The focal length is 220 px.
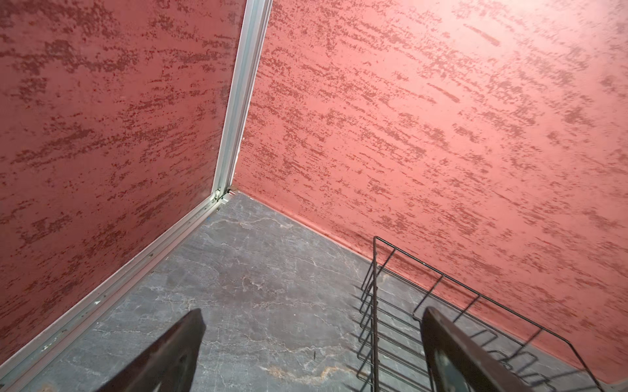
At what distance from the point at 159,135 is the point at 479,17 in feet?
1.704

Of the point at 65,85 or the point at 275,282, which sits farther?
the point at 275,282

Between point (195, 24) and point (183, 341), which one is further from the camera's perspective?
point (195, 24)

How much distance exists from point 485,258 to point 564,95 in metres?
0.337

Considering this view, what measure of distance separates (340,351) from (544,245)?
0.486 m

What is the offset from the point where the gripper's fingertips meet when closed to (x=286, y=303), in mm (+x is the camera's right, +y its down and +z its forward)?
(-45, 131, 300)

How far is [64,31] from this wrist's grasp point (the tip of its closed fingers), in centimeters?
28.5

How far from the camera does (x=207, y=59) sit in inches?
13.91

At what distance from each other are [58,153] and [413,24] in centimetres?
49.9

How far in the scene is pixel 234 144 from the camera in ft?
1.684

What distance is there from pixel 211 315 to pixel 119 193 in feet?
0.687

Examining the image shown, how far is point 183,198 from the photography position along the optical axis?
469mm

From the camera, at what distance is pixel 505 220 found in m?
0.469

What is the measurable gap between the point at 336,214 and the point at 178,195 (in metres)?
0.357

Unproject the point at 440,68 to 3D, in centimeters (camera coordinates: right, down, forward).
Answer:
(22.3, -20.5, 38.2)

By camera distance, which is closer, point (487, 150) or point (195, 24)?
point (195, 24)

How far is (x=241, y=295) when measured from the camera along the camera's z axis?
37.4 centimetres

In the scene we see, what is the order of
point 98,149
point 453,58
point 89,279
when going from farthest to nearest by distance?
point 453,58
point 89,279
point 98,149

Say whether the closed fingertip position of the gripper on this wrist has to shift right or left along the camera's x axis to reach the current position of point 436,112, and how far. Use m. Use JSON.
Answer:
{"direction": "right", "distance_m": 0.234}

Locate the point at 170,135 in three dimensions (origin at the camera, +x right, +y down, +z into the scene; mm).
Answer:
(-224, -88, 350)

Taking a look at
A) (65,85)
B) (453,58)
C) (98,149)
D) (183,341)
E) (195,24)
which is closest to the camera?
(183,341)

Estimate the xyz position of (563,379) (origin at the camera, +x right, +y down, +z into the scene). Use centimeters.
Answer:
(60.5, 41.4, 52.7)

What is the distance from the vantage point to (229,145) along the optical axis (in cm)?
51.6

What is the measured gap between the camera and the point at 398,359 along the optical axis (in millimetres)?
397

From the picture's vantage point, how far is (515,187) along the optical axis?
43.5 cm

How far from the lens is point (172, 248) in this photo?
0.399m

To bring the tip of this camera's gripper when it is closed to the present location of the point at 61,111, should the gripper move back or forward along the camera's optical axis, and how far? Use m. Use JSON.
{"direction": "forward", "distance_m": 0.110}
